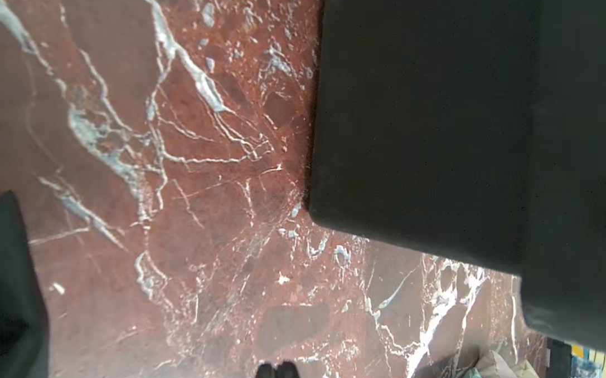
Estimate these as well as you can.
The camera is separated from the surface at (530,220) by 4.4in.
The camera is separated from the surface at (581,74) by 4.1in.
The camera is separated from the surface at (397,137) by 6.1in.
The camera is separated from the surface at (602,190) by 4.0in.
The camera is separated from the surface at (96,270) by 4.9in.
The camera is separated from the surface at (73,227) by 4.6in.
